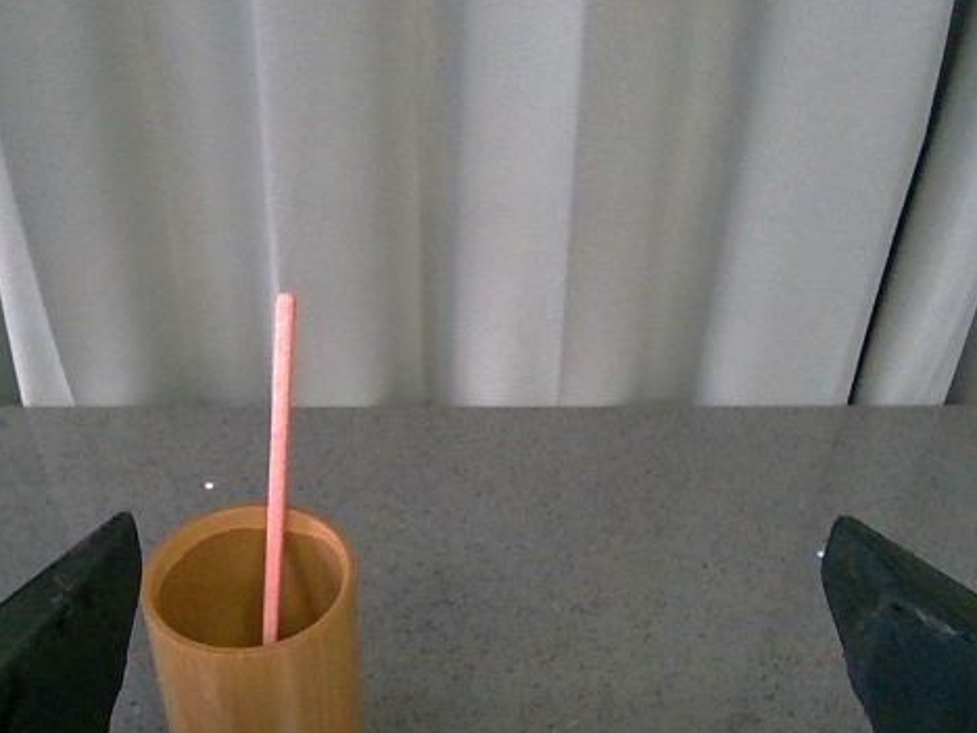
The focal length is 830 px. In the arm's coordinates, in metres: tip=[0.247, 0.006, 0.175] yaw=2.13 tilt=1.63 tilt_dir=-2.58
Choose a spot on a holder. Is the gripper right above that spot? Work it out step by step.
Holder: pixel (255, 704)
Where the gripper would land: below the image
Gap right in the image ≈ -0.065 m
Gap up in the image ≈ 0.128 m
Image right, in the arm's axes = (cos(yaw), sin(yaw)) = (cos(2.13), sin(2.13)) = (-0.531, 0.848)
Image up, in the arm's axes = (-sin(yaw), cos(yaw)) = (-0.848, -0.531)
Move = gap right * image right + gap up * image up = -0.065 * (-0.531, 0.848) + 0.128 * (-0.848, -0.531) = (-0.074, -0.123) m
Target = tip + move = (0.247, 0.006) + (-0.074, -0.123) = (0.173, -0.117) m
Distance to move = sqrt((-0.074)^2 + (-0.123)^2) = 0.144 m
Lined up (within 0.02 m)? 0.144 >= 0.02, so no
